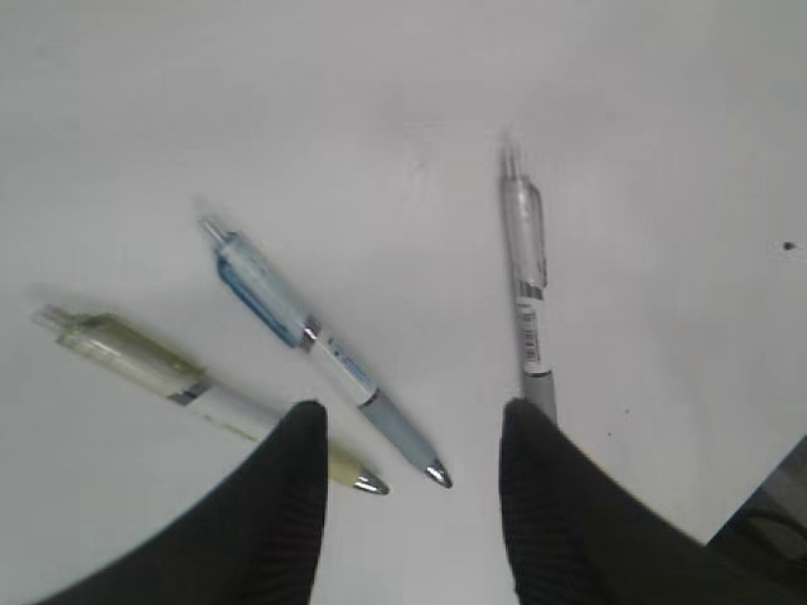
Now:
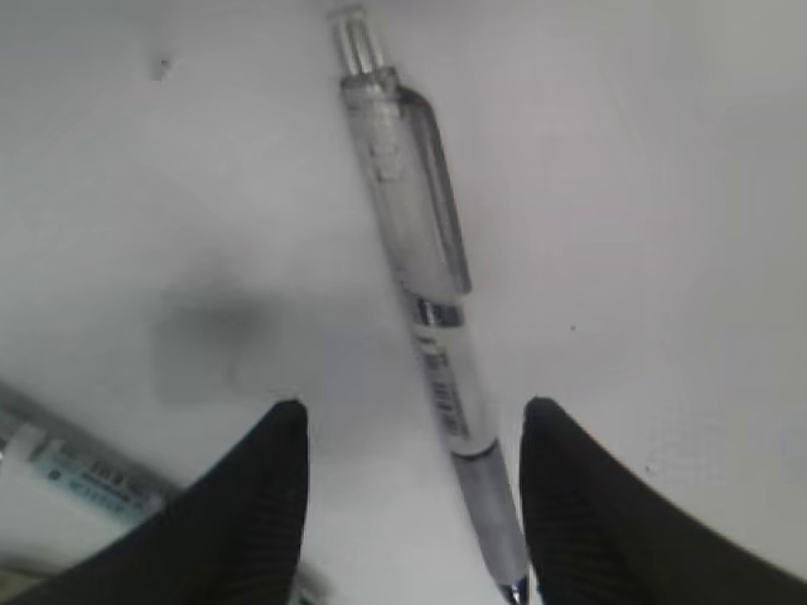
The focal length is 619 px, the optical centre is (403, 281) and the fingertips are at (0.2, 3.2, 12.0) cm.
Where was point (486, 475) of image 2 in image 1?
[544, 387]
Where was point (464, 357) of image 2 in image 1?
[542, 318]
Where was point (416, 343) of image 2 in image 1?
[517, 308]
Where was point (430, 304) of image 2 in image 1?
[531, 286]
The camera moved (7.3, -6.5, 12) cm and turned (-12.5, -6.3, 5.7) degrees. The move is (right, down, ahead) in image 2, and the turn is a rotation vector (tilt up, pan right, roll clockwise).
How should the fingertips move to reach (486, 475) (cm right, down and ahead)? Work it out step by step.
Match in image 1: (544, 387)
Lens distortion: small
Corrected for the turn = (544, 387) rotated by (12.5, 6.3, -5.7) degrees = (619, 234)
Parallax in y = 234 - 475 = -241 px
Pixels from centre = 234 - 281 = -47 px
Depth = (focal length × move down - pixels from centre × move ahead) / parallax = (619 × (-6.5) - (-47) × 12) / (-241) = (-4023.5 - (-564)) / (-241) = -3459.5 / (-241) = 14.4 cm
Right of the camera = (x - centre x) × depth / focal length = (486 - 403) × 14.4 / 619 = 1.9 cm
Down from the camera = (y - centre y) × depth / focal length = (475 - 281) × 14.4 / 619 = 4.5 cm
From the fingertips = (right, down, depth) - fingertips = (1.9, 4.5, 14.4) - (0.2, 3.2, 12.0) = (1.7, 1.3, 2.4) cm
Between the fingers? no
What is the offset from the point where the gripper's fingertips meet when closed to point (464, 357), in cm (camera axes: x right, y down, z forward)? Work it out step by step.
Match in image 1: (542, 318)
Lens distortion: small
Corrected for the turn = (542, 318) rotated by (12.5, 6.3, -5.7) degrees = (614, 163)
Parallax in y = 163 - 357 = -194 px
Pixels from centre = 163 - 281 = -118 px
Depth = (focal length × move down - pixels from centre × move ahead) / parallax = (619 × (-6.5) - (-118) × 12) / (-194) = (-4023.5 - (-1416)) / (-194) = -2607.5 / (-194) = 13.4 cm
Right of the camera = (x - centre x) × depth / focal length = (464 - 403) × 13.4 / 619 = 1.3 cm
Down from the camera = (y - centre y) × depth / focal length = (357 - 281) × 13.4 / 619 = 1.6 cm
From the fingertips = (right, down, depth) - fingertips = (1.3, 1.6, 13.4) - (0.2, 3.2, 12.0) = (1.1, -1.6, 1.4) cm
Between the fingers? no
